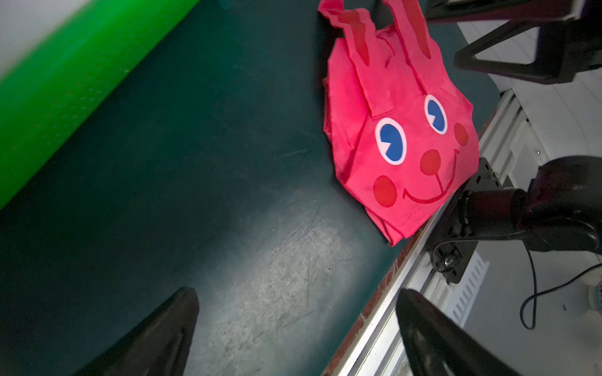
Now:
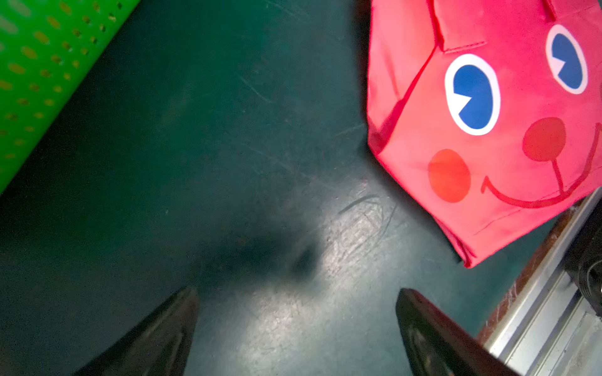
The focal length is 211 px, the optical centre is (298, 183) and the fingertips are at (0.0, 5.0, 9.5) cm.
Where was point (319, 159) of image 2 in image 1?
[268, 173]
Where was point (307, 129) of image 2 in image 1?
[260, 152]
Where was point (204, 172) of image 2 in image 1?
[183, 178]
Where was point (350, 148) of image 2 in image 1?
[290, 167]
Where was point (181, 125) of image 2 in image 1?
[167, 144]
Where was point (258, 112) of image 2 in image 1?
[225, 138]
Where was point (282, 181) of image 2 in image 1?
[241, 186]
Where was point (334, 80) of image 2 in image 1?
[279, 120]
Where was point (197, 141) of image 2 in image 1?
[179, 156]
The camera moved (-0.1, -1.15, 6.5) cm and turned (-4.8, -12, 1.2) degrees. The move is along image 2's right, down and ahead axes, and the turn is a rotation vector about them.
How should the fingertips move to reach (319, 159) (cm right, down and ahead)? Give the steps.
Match in image 1: (268, 173)
Lens distortion: small
With the camera's turn undone = (268, 173) rotated by (4.8, 12, -1.2) degrees = (312, 155)
Parallax in x = 312 - 319 = -7 px, too small to triangulate
Estimated depth ≈ 14.4 cm
Right of the camera = (x - centre x) × depth / focal length = (319 - 298) × 14.4 / 211 = 1.4 cm
Down from the camera = (y - centre y) × depth / focal length = (159 - 183) × 14.4 / 211 = -1.6 cm
Offset = (right, down, depth) - fingertips = (1.4, -1.6, 14.4) - (0.0, 5.0, 9.5) = (1.4, -6.6, 4.9) cm
Between the fingers? no
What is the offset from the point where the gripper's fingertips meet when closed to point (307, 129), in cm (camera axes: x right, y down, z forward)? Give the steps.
Match in image 1: (260, 152)
Lens distortion: small
With the camera's turn undone = (260, 152) rotated by (4.8, 12, -1.2) degrees = (304, 135)
Parallax in y = 135 - 129 = 6 px, too small to triangulate
Estimated depth ≈ 14.3 cm
Right of the camera ≈ 0.6 cm
Down from the camera ≈ -3.5 cm
Offset = (right, down, depth) - fingertips = (0.6, -3.5, 14.3) - (0.0, 5.0, 9.5) = (0.6, -8.5, 4.8) cm
Between the fingers? no
